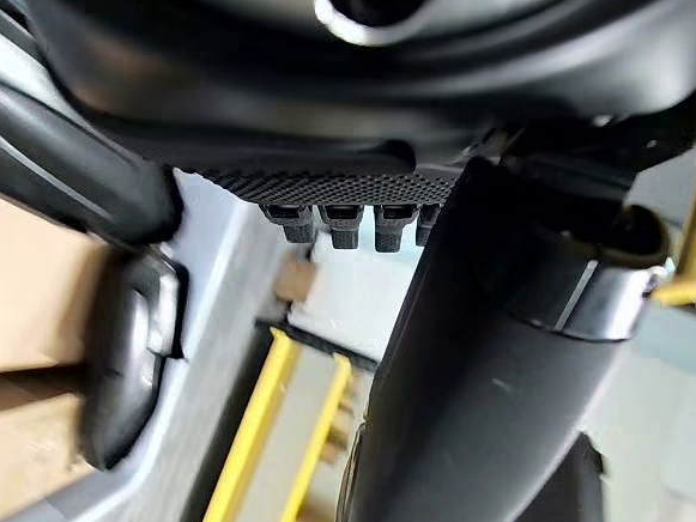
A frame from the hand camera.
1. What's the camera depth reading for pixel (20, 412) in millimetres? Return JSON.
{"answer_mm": 399}
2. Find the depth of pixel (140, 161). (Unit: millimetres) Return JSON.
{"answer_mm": 461}
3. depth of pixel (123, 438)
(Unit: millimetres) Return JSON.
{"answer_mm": 505}
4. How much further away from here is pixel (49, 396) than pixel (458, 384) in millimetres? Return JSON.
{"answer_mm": 376}
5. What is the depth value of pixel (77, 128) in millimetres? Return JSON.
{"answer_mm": 388}
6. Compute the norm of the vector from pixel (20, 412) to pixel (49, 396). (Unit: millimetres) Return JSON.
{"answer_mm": 38}
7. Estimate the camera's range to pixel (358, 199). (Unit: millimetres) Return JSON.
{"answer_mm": 103}
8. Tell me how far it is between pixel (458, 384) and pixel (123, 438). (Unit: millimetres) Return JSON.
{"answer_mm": 594}
